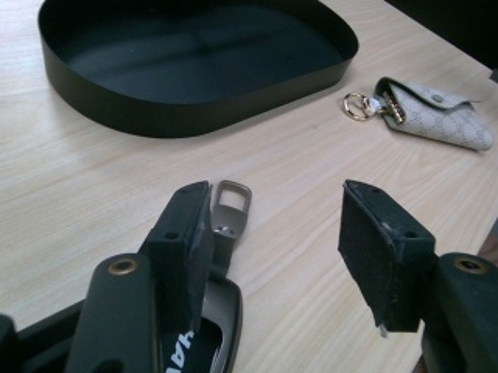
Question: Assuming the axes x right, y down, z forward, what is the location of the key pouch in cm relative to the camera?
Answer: (16.0, -6.6, 29.9)

